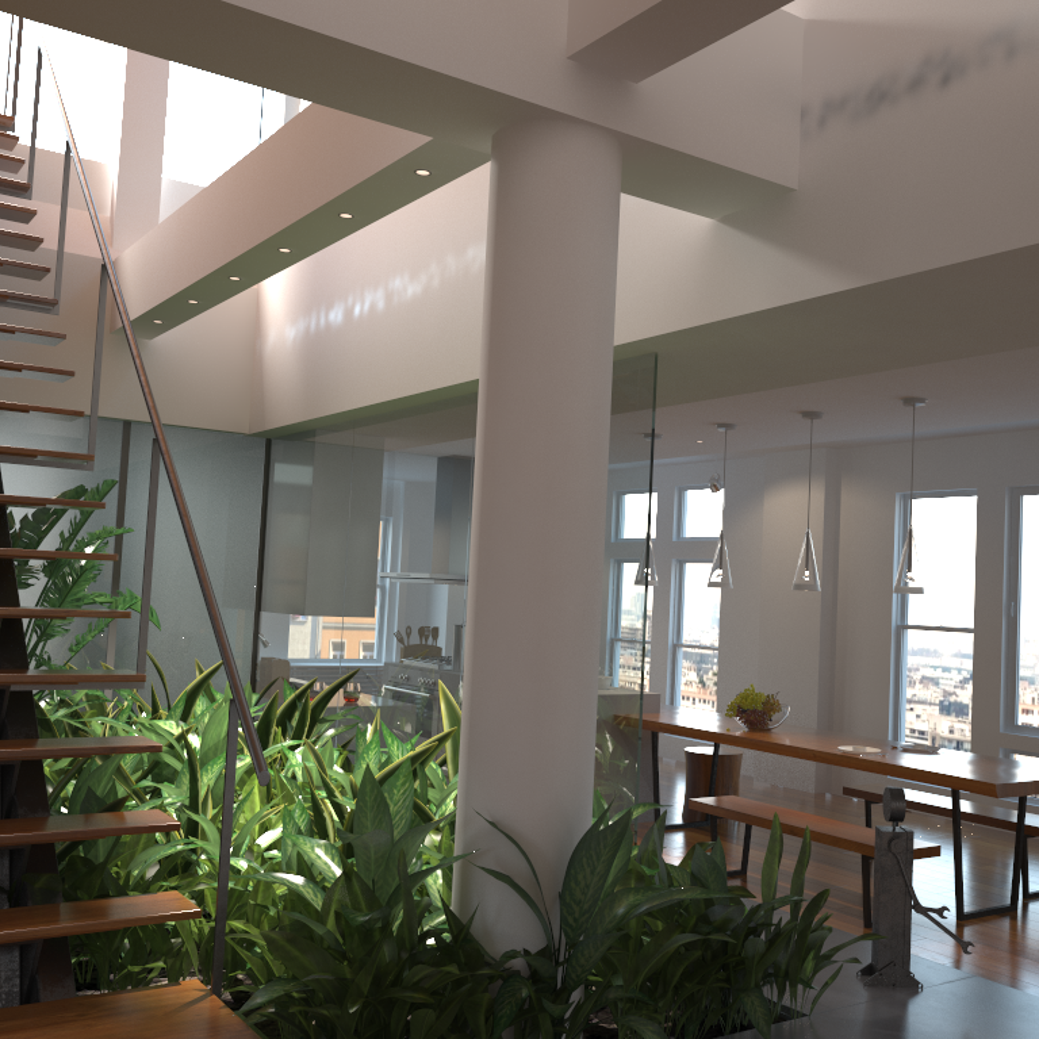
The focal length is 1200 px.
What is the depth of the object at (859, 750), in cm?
625.3
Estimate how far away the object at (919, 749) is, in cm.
646.3
